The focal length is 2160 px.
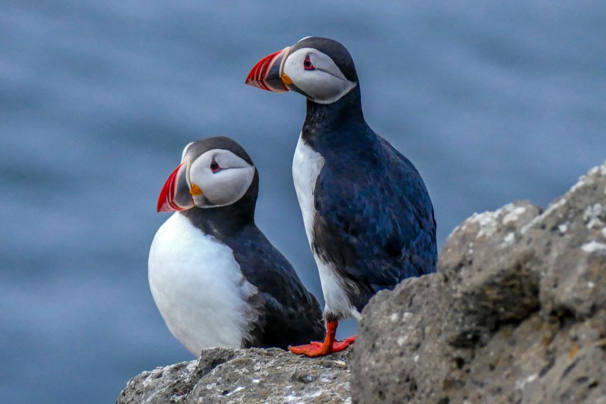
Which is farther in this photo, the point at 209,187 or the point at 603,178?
the point at 209,187

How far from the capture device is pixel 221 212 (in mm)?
10820

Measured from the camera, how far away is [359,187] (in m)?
10.3

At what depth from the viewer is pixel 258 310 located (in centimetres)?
1052

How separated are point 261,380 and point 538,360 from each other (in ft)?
9.80

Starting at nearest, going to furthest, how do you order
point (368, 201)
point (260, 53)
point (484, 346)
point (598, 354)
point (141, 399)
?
1. point (598, 354)
2. point (484, 346)
3. point (141, 399)
4. point (368, 201)
5. point (260, 53)

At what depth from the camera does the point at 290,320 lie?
1080 cm

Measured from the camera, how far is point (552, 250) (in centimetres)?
418

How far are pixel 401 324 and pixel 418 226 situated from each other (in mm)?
4904

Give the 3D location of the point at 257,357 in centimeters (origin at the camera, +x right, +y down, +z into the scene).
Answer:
(-16, 56, 775)

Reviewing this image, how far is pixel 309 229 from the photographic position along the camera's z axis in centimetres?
1055

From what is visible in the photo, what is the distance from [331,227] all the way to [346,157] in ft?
1.41

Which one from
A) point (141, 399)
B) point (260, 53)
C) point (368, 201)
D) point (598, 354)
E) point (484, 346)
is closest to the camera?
point (598, 354)

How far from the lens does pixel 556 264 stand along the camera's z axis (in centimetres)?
411

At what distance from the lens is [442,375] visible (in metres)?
4.89

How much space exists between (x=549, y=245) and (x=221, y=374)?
3285 millimetres

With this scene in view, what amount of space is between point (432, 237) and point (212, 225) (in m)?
1.12

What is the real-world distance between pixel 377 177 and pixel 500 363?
19.4 feet

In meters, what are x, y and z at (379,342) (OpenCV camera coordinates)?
(0.19, 0.36, 5.48)

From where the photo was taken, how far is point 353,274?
1022 cm

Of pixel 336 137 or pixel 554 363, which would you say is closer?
pixel 554 363

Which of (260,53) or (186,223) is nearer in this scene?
(186,223)

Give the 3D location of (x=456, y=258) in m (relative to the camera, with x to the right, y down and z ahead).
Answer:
(0.33, 0.12, 4.67)
